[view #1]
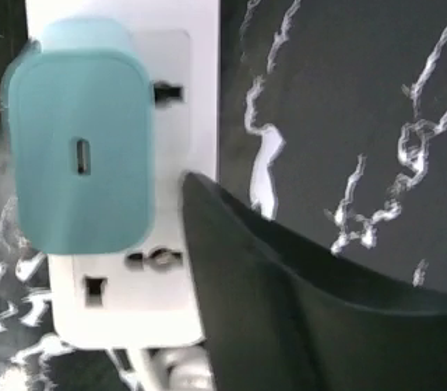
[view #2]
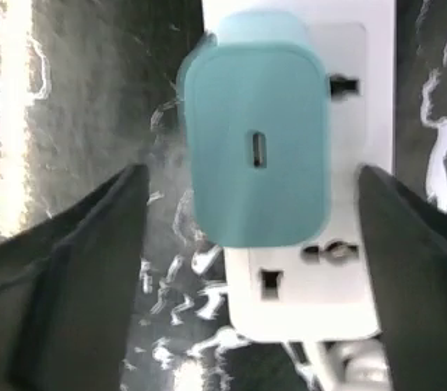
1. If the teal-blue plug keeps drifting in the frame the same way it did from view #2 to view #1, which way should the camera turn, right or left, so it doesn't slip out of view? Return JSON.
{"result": "left"}
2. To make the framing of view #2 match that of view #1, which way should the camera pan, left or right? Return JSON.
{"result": "right"}
